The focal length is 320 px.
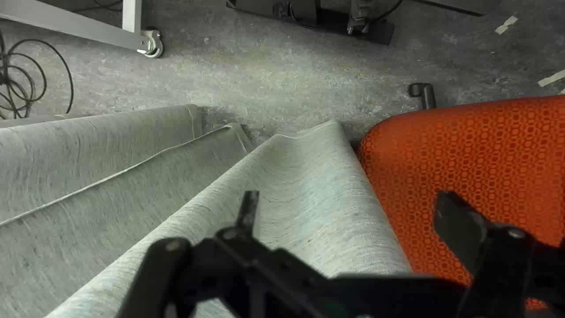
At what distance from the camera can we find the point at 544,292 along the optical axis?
113 millimetres

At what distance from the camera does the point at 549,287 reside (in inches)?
4.44

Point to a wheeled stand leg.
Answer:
(88,26)
